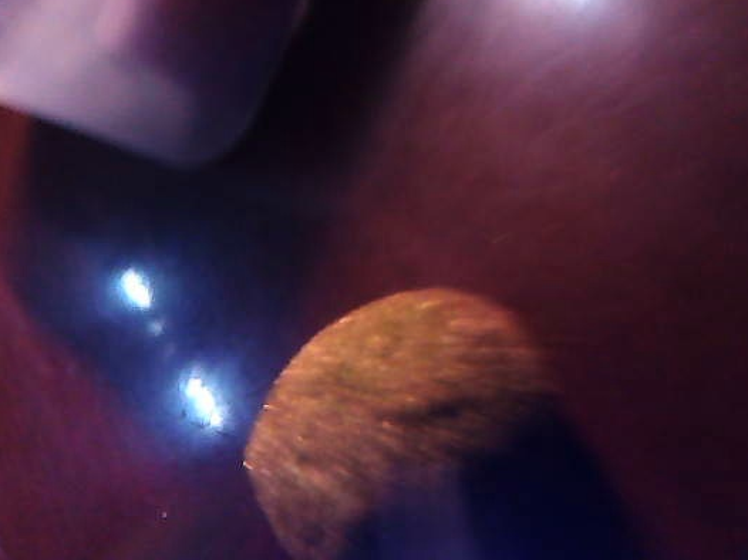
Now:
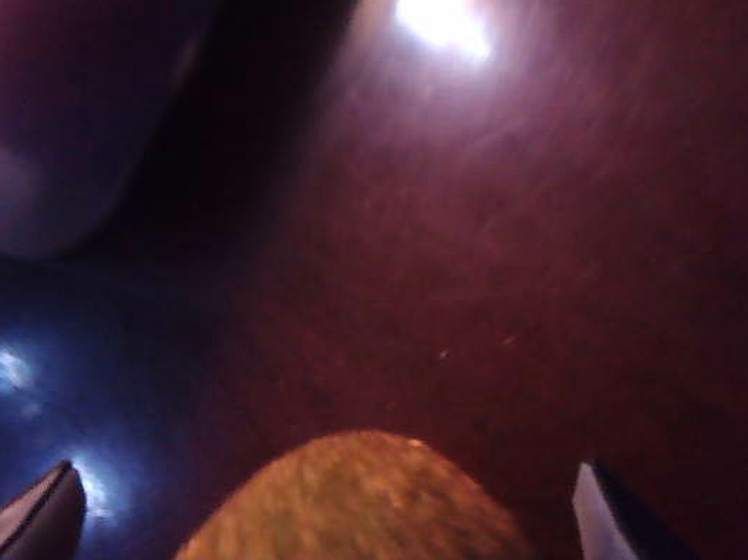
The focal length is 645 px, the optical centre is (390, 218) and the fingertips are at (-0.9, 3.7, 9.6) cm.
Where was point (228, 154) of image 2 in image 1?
[336, 82]
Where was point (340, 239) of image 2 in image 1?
[425, 150]
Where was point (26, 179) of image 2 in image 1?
[185, 105]
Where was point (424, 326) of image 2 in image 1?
[485, 218]
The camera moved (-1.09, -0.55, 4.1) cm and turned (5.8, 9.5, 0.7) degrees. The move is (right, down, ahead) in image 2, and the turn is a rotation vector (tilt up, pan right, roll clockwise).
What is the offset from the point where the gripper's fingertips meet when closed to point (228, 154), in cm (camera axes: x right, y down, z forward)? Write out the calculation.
In image 1: (336, 82)
Lens distortion: small
With the camera's turn undone = (336, 82) rotated by (-5.8, -9.5, -0.7) degrees = (226, 148)
Disparity in y = 148 − 154 = -6 px, too small to triangulate
Depth ≈ 17.8 cm
Right of the camera = (x − centre x) × depth ÷ focal length = (228 − 390) × 17.8 ÷ 645 = -4.5 cm
Down from the camera = (y − centre y) × depth ÷ focal length = (154 − 218) × 17.8 ÷ 645 = -1.8 cm
From the fingertips = (right, down, depth) − fingertips = (-4.5, -1.8, 17.8) − (-0.9, 3.7, 9.6) = (-3.6, -5.5, 8.2) cm
Between the fingers? no
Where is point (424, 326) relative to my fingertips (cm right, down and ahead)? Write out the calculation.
In image 1: (485, 218)
Lens distortion: small
With the camera's turn undone = (485, 218) rotated by (-5.8, -9.5, -0.7) degrees = (378, 283)
Disparity in x = 378 − 424 = -46 px
Pixels from centre = 378 − 390 = -12 px
Depth = (focal length × move right − pixels from centre × move ahead) ÷ disparity = (645 × (-1.09) − (-12) × 4.1) ÷ (-46) = (-703.05 − (-49.2)) ÷ (-46) = -653.85 ÷ (-46) = 14.2 cm
Right of the camera = (x − centre x) × depth ÷ focal length = (424 − 390) × 14.2 ÷ 645 = 0.7 cm
Down from the camera = (y − centre y) × depth ÷ focal length = (326 − 218) × 14.2 ÷ 645 = 2.4 cm
From the fingertips = (right, down, depth) − fingertips = (0.7, 2.4, 14.2) − (-0.9, 3.7, 9.6) = (1.6, -1.3, 4.6) cm
Between the fingers? no
